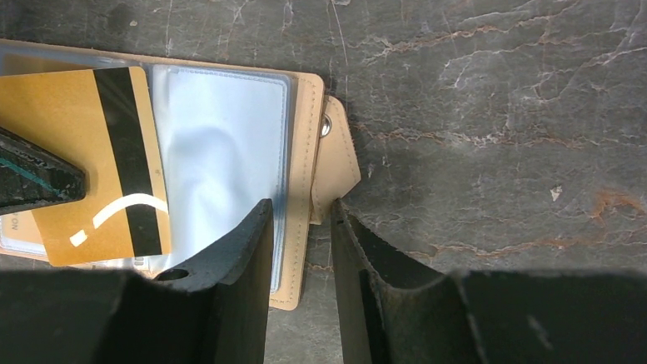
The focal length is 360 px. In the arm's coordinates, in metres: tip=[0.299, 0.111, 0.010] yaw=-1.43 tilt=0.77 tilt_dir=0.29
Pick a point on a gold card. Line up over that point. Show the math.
Gold card: pixel (78, 112)
Spot straight below the gripper: (303, 204)
Gap right in the picture ≈ -0.088 m
Gap up in the picture ≈ 0.039 m
Picture right, in the arm's axes = (cos(yaw), sin(yaw)) = (cos(-1.43), sin(-1.43)) = (0.140, -0.990)
Picture up, in the arm's axes = (-sin(yaw), cos(yaw)) = (0.990, 0.140)
Move = gap right × picture right + gap up × picture up = -0.088 × (0.140, -0.990) + 0.039 × (0.990, 0.140) = (0.026, 0.093) m
Goal = tip + move = (0.299, 0.111) + (0.026, 0.093) = (0.325, 0.204) m
Length of the move = √(0.026² + 0.093²) = 0.097 m
Lined up already (within 0.02 m)? 0.097 ≥ 0.02, so no
